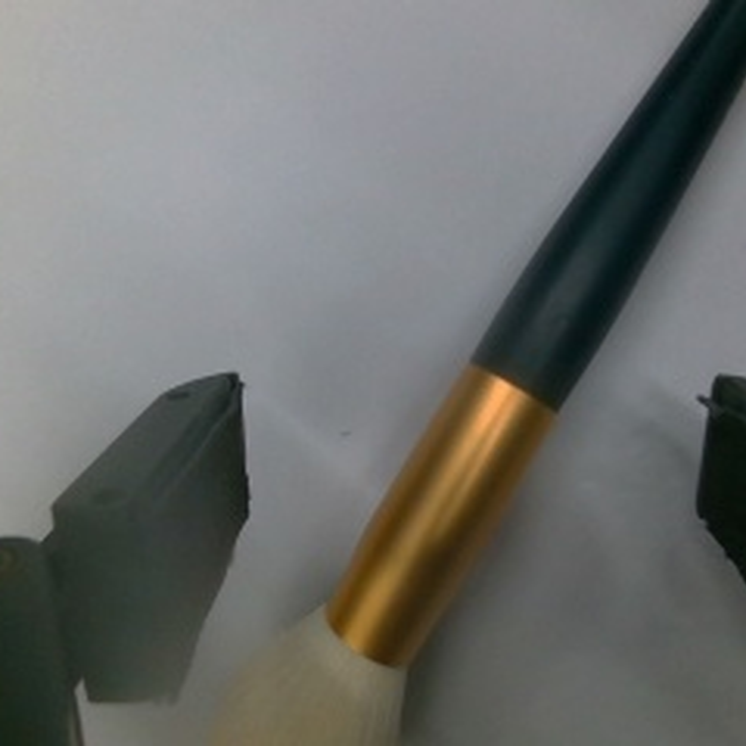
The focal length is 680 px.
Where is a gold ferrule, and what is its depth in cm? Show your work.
Position in the image: (439, 517)
Opposite edges: (355, 651), (515, 388)
Apparent span = sqrt((515 - 355)**2 + (651 - 388)**2) = 308 px
Actual span ~ 4.8 cm
Distance from the camera = focal length * actual span / apparent span = 680 * 4.8 / 308 = 10.6 cm
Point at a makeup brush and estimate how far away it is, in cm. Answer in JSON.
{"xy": [315, 694], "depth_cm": 10.2}
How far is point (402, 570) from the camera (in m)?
0.105
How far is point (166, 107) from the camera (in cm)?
13.2
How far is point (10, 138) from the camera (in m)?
0.137
